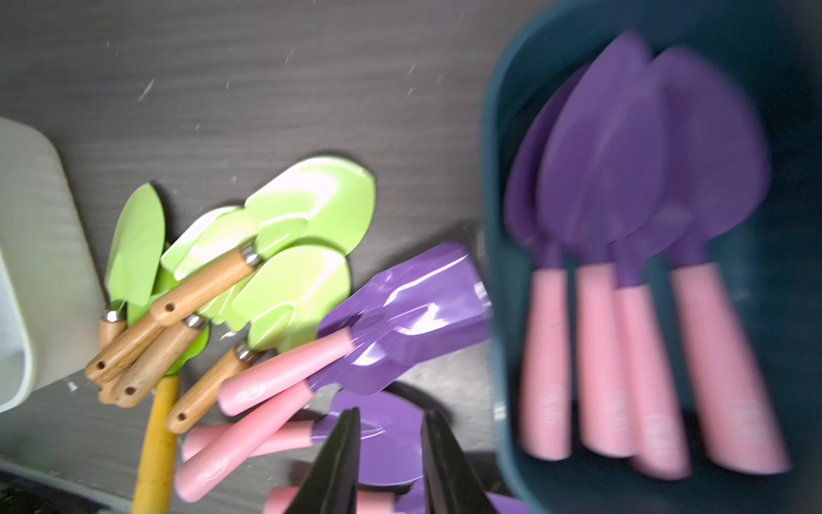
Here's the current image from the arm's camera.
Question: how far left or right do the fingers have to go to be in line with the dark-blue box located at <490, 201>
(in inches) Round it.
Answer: right 2

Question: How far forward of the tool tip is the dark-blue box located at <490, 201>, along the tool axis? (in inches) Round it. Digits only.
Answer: 3

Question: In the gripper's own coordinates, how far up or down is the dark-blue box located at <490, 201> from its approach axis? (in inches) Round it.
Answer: up 2

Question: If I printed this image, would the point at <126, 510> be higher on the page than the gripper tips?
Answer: no

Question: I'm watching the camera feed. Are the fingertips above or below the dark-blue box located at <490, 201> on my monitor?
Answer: below

